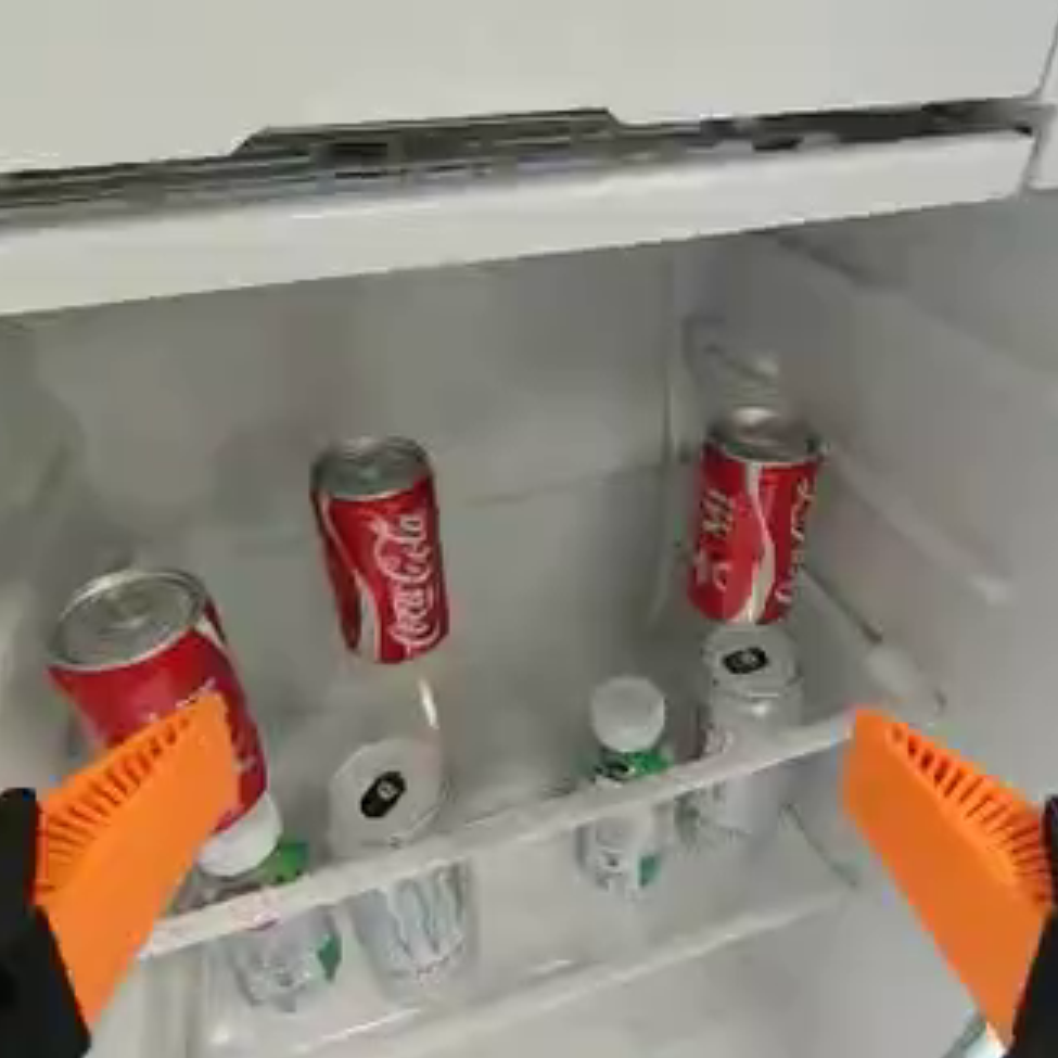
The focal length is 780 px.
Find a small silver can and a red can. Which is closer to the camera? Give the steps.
Small silver can: at (753, 695), depth ≈ 40.5 cm
Red can: at (375, 499), depth ≈ 34.2 cm
Compare the depths: 34.2 < 40.5
Answer: red can
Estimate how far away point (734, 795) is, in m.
0.445
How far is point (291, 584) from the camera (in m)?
0.521
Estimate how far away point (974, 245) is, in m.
0.298
